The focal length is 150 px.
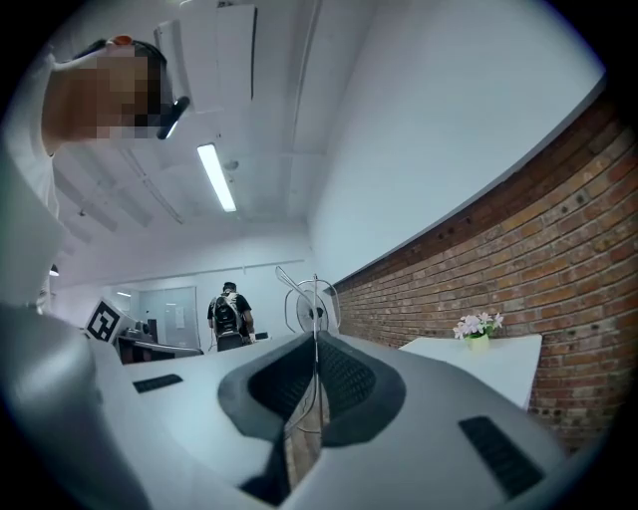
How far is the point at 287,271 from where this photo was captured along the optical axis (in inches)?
114.69

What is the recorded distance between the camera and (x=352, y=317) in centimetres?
202.0

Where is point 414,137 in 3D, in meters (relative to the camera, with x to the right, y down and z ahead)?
(0.540, -0.677, 0.637)

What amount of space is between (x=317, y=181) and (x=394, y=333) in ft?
7.714

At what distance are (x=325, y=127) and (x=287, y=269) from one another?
2424 millimetres

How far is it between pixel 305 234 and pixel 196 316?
275.9cm

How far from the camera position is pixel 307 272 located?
117.73 inches

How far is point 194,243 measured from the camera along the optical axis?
2.659m

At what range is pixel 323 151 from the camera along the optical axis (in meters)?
1.865

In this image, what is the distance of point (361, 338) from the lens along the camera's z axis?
1.794 metres

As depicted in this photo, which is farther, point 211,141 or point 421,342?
point 211,141

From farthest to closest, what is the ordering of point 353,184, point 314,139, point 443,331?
point 314,139 > point 353,184 > point 443,331

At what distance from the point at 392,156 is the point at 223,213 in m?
3.225

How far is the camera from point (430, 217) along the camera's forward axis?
683 mm

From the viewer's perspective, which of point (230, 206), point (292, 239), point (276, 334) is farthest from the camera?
point (292, 239)

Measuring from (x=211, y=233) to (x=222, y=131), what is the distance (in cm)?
208.5

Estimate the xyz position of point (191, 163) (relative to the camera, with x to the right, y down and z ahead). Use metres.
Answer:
(-1.890, -1.387, 1.627)

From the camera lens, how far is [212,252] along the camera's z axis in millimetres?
2697

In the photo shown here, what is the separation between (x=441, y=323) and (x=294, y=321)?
2.344 metres

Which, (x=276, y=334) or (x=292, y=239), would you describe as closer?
(x=276, y=334)

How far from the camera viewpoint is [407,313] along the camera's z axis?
1.059 m

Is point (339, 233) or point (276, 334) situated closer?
point (339, 233)

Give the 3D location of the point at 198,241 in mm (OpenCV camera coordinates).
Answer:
(-2544, -325, 2690)
